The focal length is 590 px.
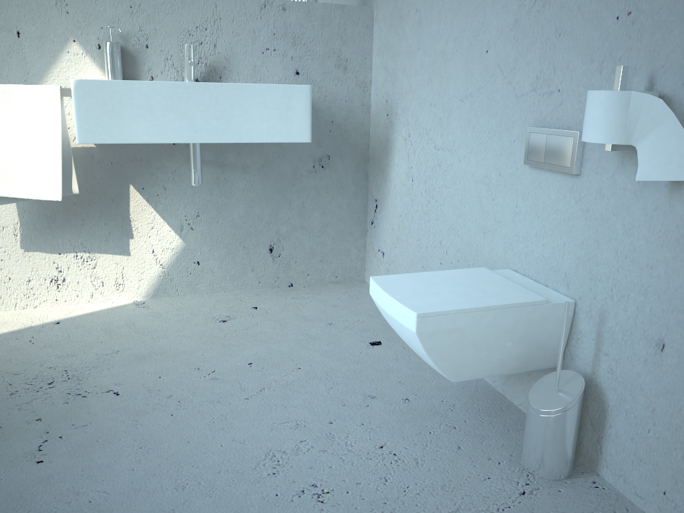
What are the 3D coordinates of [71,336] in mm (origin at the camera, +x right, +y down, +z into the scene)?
(-979, 288, 2140)

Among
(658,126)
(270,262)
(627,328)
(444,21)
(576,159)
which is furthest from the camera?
(270,262)

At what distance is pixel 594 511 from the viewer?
1293mm

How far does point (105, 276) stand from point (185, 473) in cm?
130

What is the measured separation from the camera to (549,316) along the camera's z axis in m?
1.44

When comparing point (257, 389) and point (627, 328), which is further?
point (257, 389)

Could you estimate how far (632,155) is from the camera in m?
1.26

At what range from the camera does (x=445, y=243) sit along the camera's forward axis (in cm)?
207

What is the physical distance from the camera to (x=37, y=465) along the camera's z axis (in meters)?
1.41

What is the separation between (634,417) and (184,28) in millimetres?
2035

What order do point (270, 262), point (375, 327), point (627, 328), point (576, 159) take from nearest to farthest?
point (627, 328) < point (576, 159) < point (375, 327) < point (270, 262)

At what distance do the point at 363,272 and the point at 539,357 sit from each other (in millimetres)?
1415

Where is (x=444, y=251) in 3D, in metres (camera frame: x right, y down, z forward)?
(0.36, -0.02, 2.08)

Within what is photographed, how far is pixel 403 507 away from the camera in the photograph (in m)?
1.29

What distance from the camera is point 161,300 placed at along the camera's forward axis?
2.52 metres

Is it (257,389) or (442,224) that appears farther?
(442,224)

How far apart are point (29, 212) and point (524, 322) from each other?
1.90 metres

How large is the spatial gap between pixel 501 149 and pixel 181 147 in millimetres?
1332

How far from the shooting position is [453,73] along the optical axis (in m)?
1.94

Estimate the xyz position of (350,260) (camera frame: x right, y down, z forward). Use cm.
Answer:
(4, 2, 280)

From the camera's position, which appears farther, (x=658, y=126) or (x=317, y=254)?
(x=317, y=254)

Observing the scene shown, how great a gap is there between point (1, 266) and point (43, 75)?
0.76 meters

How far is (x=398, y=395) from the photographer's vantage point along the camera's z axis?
69.8 inches
